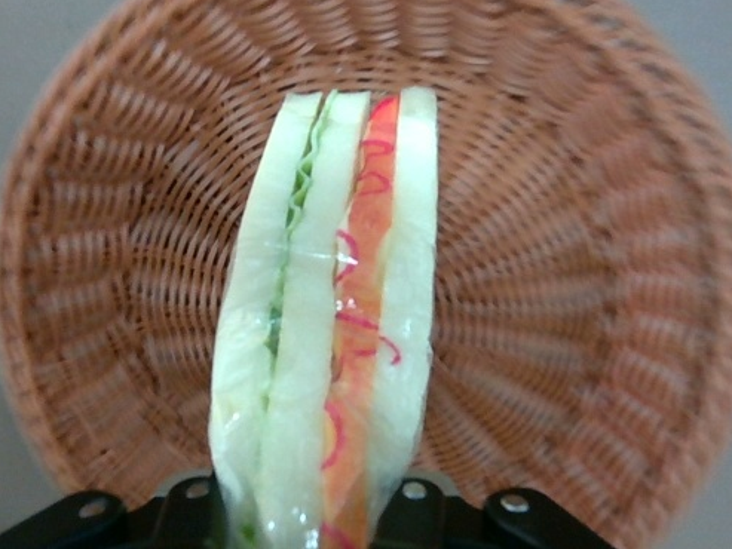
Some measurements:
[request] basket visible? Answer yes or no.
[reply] Yes.
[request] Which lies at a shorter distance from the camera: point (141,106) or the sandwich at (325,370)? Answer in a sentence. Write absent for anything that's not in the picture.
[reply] The closer one is the sandwich at (325,370).
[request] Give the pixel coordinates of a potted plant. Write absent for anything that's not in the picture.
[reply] absent
